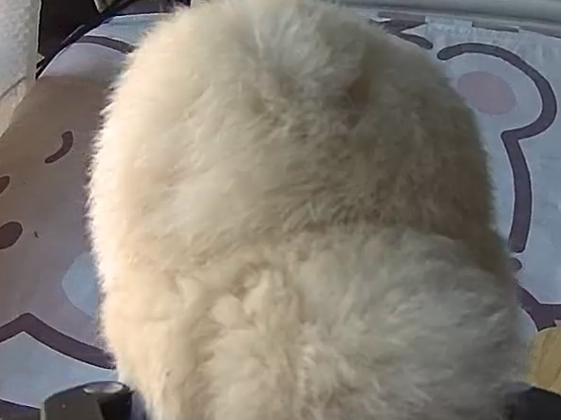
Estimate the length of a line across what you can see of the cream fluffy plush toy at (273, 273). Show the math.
Physical size ≈ 6.9 cm
Opposite edges: (100, 293), (507, 248)
Size in the image = √((507 − 100)² + (293 − 248)²) = 409 px
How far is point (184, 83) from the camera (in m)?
0.113
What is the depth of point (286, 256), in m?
0.101
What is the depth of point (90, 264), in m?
0.434
